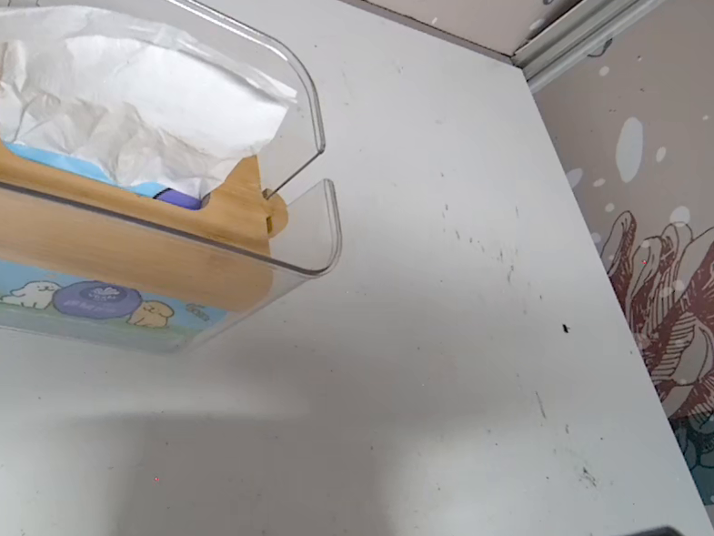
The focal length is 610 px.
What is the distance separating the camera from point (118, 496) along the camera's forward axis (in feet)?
0.864

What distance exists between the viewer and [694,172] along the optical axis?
811mm

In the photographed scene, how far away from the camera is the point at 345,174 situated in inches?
19.92

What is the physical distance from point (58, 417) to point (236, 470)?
0.103 m

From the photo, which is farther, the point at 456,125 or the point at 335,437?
the point at 456,125

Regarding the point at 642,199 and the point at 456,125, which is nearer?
the point at 456,125

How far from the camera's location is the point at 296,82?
0.315 metres

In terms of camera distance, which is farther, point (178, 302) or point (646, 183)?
point (646, 183)

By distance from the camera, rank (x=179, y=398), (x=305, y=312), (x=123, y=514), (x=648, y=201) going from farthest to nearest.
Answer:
(x=648, y=201), (x=305, y=312), (x=179, y=398), (x=123, y=514)

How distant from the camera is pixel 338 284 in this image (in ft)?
1.465

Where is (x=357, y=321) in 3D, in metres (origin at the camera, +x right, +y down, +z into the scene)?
(-0.004, 0.035, 0.444)

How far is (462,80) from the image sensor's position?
0.726m

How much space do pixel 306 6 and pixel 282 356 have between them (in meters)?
0.322

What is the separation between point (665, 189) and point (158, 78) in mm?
709

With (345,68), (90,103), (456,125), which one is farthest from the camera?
(456,125)

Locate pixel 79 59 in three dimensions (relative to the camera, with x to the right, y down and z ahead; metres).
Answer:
(-0.104, -0.075, 0.220)

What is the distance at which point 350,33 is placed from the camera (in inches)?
23.76

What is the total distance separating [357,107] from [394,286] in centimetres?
15.7

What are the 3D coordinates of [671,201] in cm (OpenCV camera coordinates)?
(31.7, -6.0, 82.0)

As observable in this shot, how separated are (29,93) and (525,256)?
0.518 meters

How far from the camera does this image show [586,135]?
88.1 cm

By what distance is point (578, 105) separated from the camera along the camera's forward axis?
2.920 ft

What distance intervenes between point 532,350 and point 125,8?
44.9 centimetres
